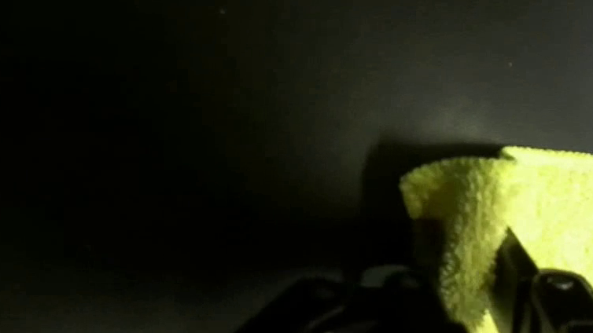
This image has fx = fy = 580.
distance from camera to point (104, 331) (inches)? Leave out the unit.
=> 5.8
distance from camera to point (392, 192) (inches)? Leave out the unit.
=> 6.6
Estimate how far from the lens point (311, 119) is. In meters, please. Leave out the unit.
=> 0.157
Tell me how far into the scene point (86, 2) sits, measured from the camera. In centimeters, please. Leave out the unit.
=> 13.8
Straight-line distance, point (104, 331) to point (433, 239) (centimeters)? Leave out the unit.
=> 8.8
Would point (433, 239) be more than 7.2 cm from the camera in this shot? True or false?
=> True.
